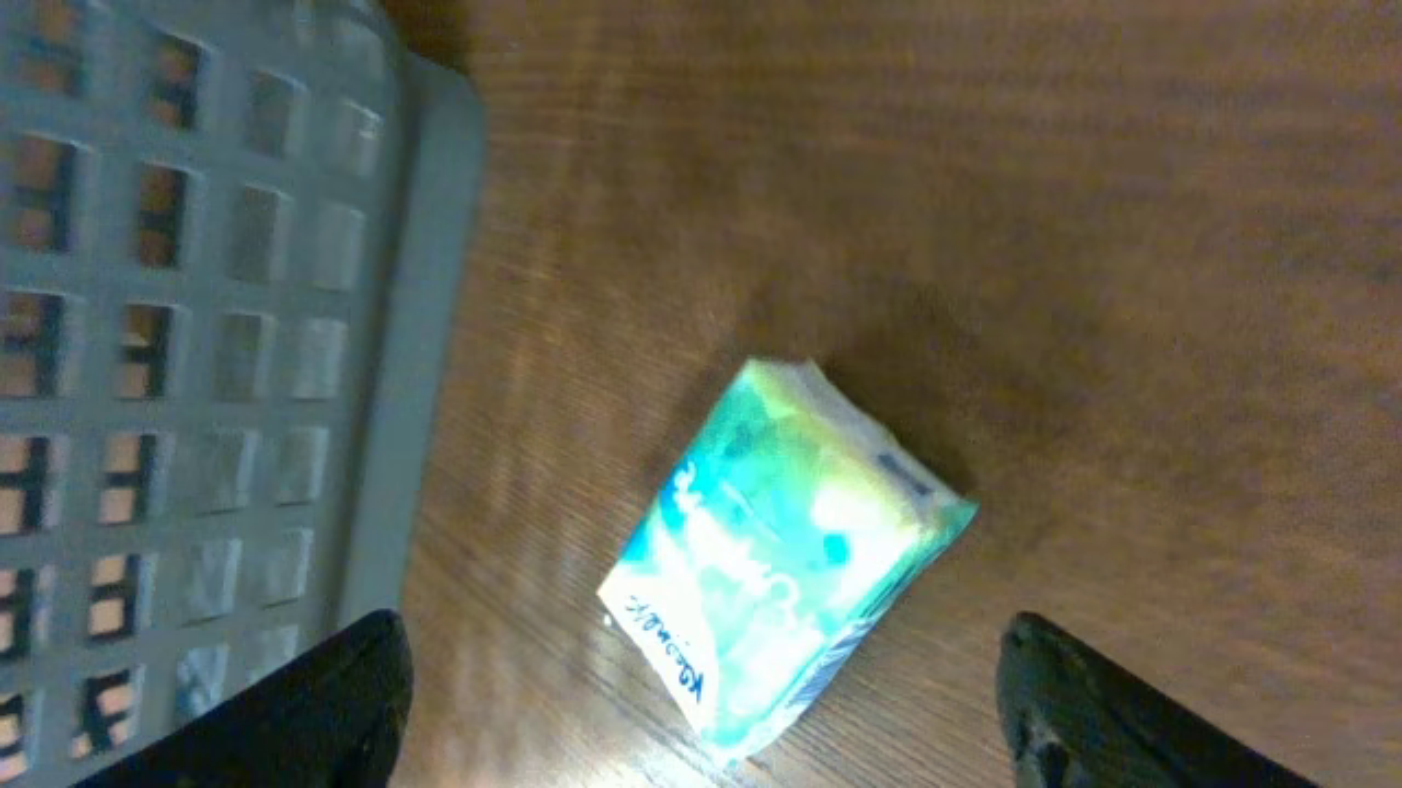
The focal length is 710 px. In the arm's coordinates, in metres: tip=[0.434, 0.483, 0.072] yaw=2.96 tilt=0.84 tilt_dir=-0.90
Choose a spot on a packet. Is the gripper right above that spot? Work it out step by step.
Packet: at (800, 522)
Where the gripper would land: (870, 594)
Offset right in the picture ≈ -0.015 m
Offset up in the picture ≈ 0.014 m
Picture right, in the arm's axes = (cos(yaw), sin(yaw)) = (cos(2.96), sin(2.96)) = (-0.984, 0.181)
Picture up, in the arm's axes = (-sin(yaw), cos(yaw)) = (-0.181, -0.984)
Move = offset right × picture right + offset up × picture up = -0.015 × (-0.984, 0.181) + 0.014 × (-0.181, -0.984) = (0.012, -0.016) m
Target = tip + move = (0.434, 0.483) + (0.012, -0.016) = (0.446, 0.467) m
Distance to move = √(0.012² + (-0.016)²) = 0.02000 m
Lined up (within 0.02 m)? 0.02000 ≥ 0.02, so no
